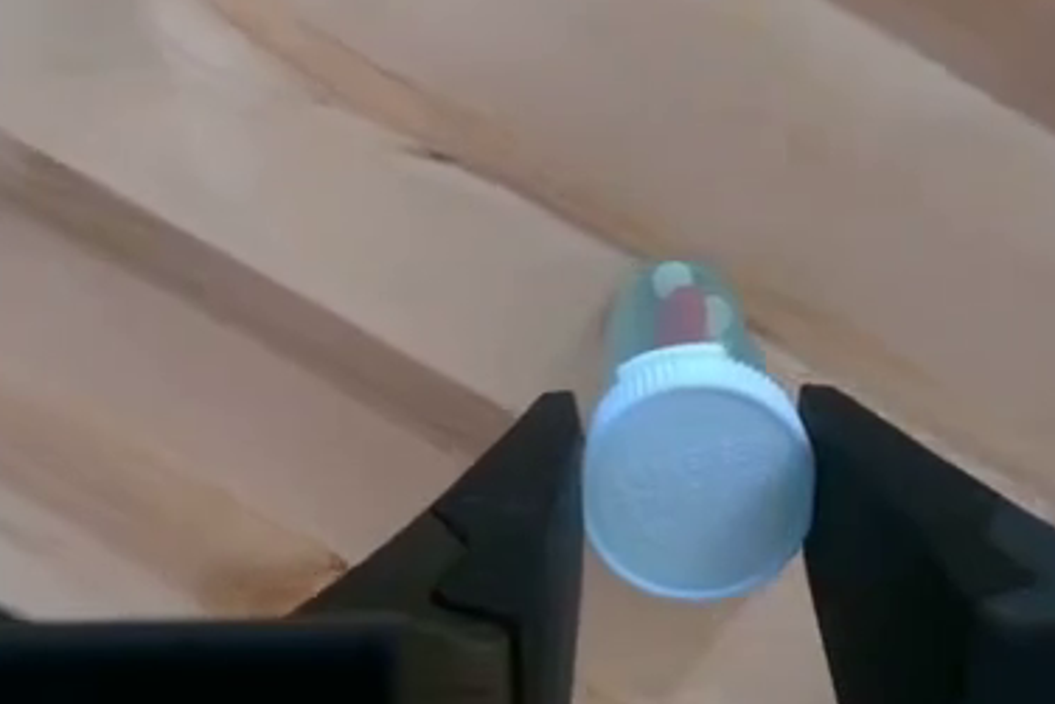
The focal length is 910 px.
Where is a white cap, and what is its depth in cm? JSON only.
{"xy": [702, 472], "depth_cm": 9.3}
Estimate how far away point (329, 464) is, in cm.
17.1
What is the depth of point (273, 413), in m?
0.168
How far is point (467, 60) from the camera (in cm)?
14.8
